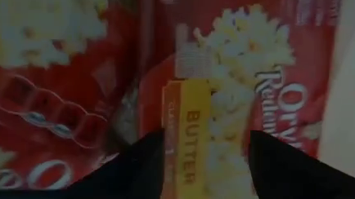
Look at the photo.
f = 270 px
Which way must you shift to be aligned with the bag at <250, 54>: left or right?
right
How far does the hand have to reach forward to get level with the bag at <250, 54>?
2.9 centimeters ahead.
